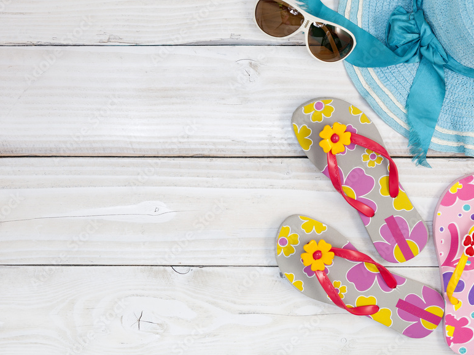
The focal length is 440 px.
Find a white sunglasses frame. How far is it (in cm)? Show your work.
Pixel: (304, 26)
Edge pixels: (256, 4), (352, 49)
Size in pixels = sqrt((352 - 256)^2 + (49 - 4)^2) = 106 px
True size: about 13.7 cm
Distance from the camera = focal length * true size / size in pixels = 440 * 13.7 / 106 = 56.9 cm
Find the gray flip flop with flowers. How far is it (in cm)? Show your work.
Pixel: (353, 278)
Edge pixels: (277, 236), (436, 325)
Size in pixels = sqrt((436 - 277)^2 + (325 - 236)^2) = 182 px
True size: about 25.4 cm
Distance from the camera = focal length * true size / size in pixels = 440 * 25.4 / 182 = 61.4 cm
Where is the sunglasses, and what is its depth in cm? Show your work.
Pixel: (299, 20)
Edge pixels: (256, 7), (351, 51)
Size in pixels = sqrt((351 - 256)^2 + (51 - 7)^2) = 105 px
True size: about 13.6 cm
Distance from the camera = focal length * true size / size in pixels = 440 * 13.6 / 105 = 57.0 cm
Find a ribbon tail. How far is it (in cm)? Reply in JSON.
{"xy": [363, 38], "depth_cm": 57.5}
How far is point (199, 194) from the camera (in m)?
0.61
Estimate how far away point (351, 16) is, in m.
0.58
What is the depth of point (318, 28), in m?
0.57
